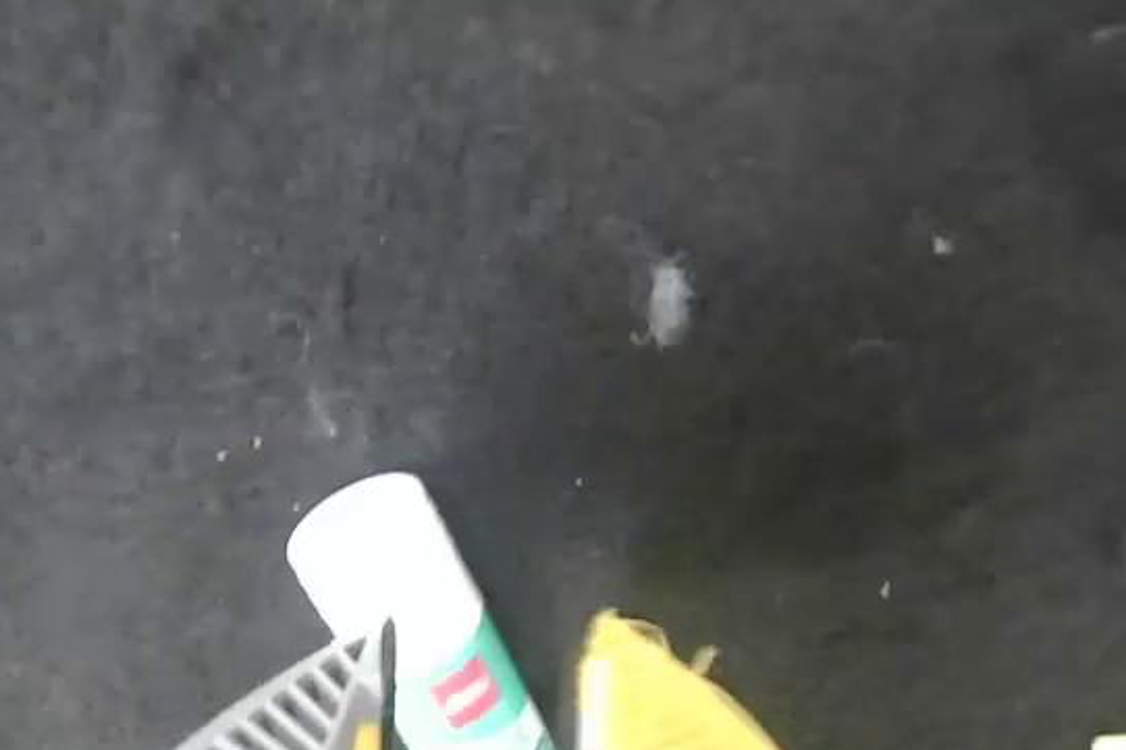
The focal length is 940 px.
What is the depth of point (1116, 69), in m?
0.12
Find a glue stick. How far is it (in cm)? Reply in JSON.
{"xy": [372, 555], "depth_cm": 14.4}
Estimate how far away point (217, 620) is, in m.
0.16
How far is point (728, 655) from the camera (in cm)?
16.1
